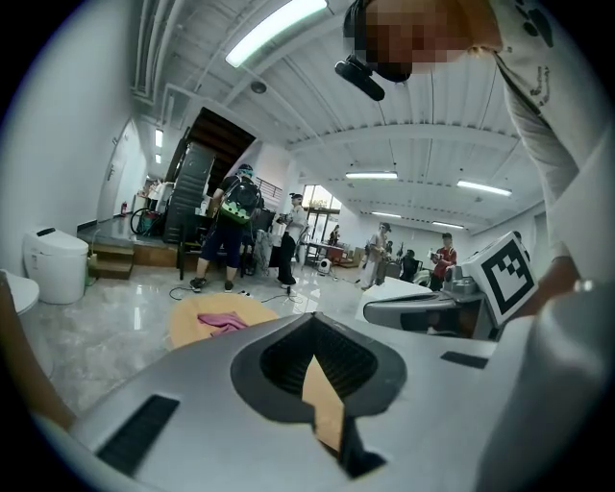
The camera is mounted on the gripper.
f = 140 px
**Question:** Estimate the distance from the camera to the dark staircase at (223, 140).
**Answer:** ~2.40 meters.

**Question:** Give the depth of pixel (402, 283) relative to the camera.
**Answer:** ~1.74 meters.

**Question:** I want to know how far the pink cloth at (223, 322) is from the camera.
**Answer:** ~0.49 meters.

**Question:** Find the depth of pixel (366, 160).
**Answer:** ~2.84 meters.

**Question:** Is distance camera to pixel (258, 259) smaller than 1 meter? Yes or no?
**Answer:** No.

**Question:** the depth at pixel (219, 160)?
**Answer:** ~2.77 meters.

**Question:** In this picture, how far from the camera is pixel (347, 161)?
**Answer:** ~3.11 meters.

